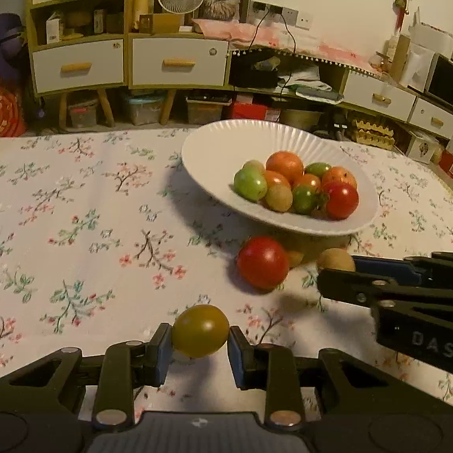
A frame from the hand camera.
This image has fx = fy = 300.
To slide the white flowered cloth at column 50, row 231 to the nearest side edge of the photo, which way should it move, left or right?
Left.

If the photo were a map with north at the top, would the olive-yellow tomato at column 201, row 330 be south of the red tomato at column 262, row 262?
Yes.

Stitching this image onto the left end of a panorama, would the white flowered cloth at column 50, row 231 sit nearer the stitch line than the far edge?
No.

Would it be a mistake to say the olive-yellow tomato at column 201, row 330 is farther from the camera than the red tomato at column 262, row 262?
Yes.

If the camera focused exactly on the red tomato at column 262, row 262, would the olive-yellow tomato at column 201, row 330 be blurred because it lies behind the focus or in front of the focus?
In front of the focus.

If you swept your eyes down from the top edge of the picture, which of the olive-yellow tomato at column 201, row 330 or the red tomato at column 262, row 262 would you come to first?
The red tomato.

